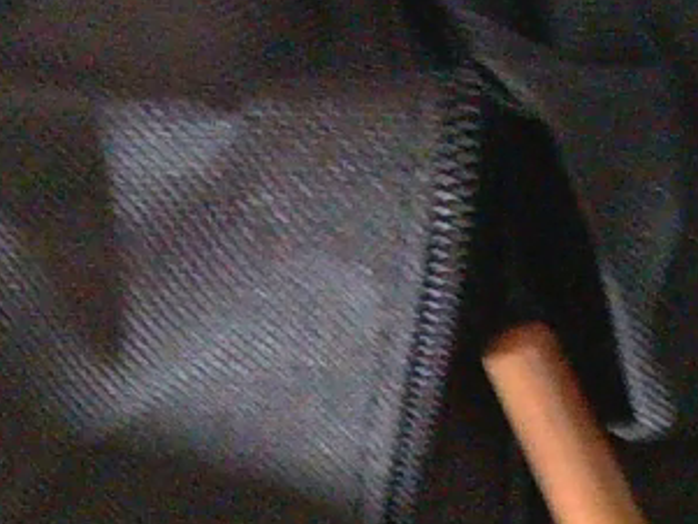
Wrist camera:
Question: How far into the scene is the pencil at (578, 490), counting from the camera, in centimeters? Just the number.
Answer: 12.1

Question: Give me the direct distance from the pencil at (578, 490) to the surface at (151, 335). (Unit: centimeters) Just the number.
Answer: 6.0

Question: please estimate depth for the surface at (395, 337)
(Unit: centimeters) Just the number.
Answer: 11.9

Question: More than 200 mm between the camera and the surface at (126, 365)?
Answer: no

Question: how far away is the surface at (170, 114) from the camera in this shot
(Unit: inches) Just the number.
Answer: 4.4

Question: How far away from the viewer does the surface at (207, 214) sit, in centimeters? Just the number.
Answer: 11.4

